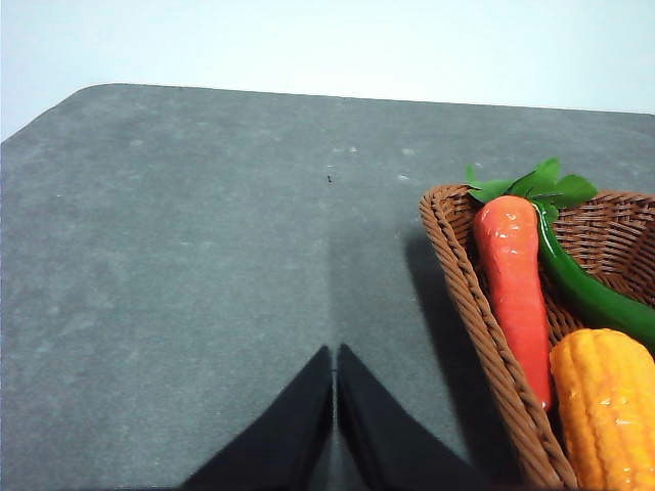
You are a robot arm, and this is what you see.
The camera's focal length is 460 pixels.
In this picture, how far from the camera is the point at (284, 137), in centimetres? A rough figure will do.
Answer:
It's about 57cm away.
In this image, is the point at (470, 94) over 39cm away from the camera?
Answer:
Yep.
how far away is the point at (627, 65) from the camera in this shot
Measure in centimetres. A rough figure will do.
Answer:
The depth is 72cm.
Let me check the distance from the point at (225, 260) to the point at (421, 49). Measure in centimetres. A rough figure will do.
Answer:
50cm
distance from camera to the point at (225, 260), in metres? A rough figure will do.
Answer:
Estimated at 0.35m.
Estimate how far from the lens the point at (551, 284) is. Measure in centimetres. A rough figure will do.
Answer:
About 32cm.
